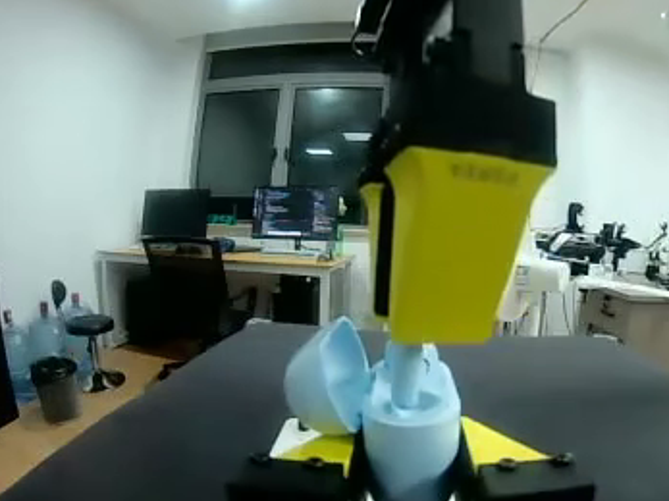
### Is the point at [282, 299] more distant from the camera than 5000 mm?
no

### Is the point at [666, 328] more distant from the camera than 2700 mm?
no

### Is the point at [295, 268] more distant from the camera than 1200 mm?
yes

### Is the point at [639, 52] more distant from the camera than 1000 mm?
yes

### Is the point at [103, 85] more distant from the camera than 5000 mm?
no

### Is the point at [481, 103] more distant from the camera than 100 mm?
no

